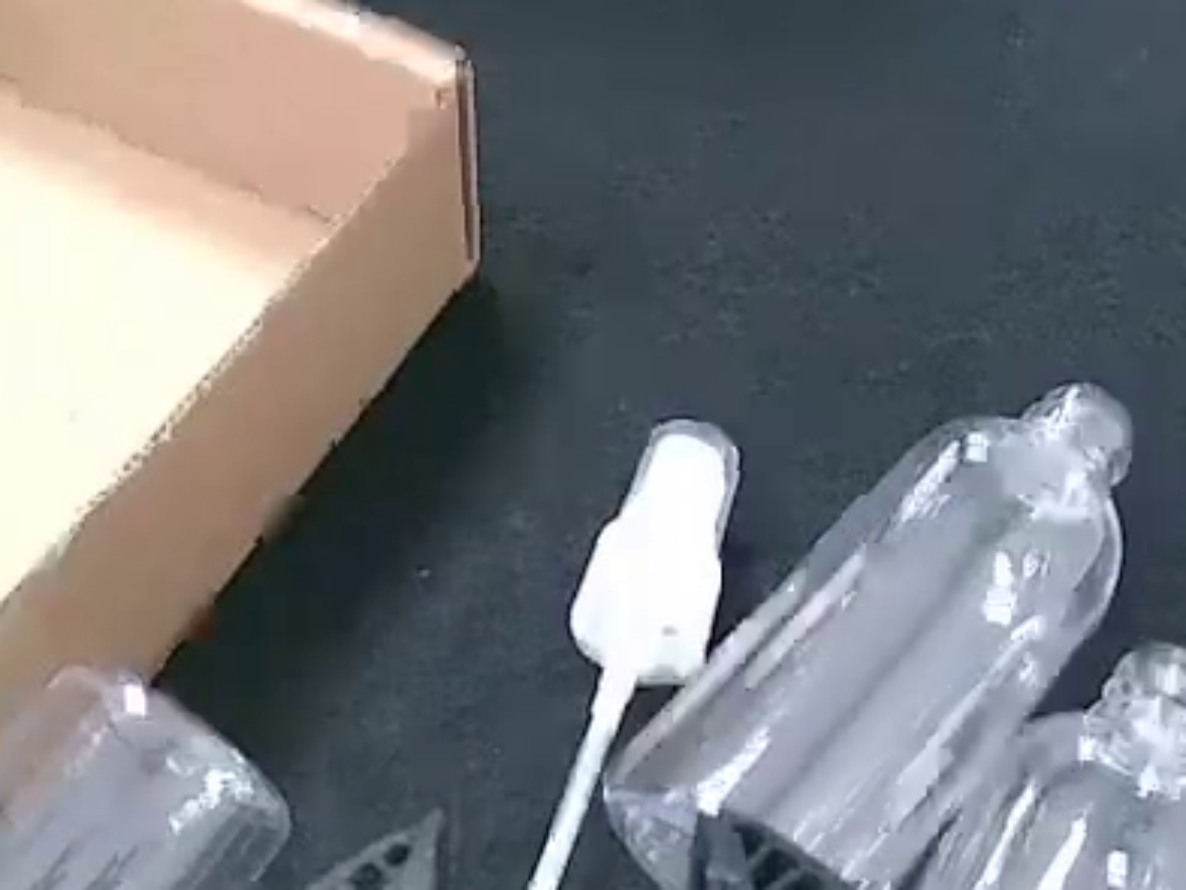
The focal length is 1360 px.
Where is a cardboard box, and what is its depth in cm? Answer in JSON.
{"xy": [86, 309], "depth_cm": 26.8}
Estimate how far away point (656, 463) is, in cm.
23.7
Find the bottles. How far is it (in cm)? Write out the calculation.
Position in the image: (903, 641)
Opposite edges: (801, 564), (1004, 750)
Span in pixels = √((1004 − 801)² + (750 − 564)²) = 275 px
True span ≈ 4.1 cm
Distance = focal length × true span / span in pixels = 1360 × 4.1 / 275 = 20.3 cm
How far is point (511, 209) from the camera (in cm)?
27.8
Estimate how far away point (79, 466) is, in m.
0.251
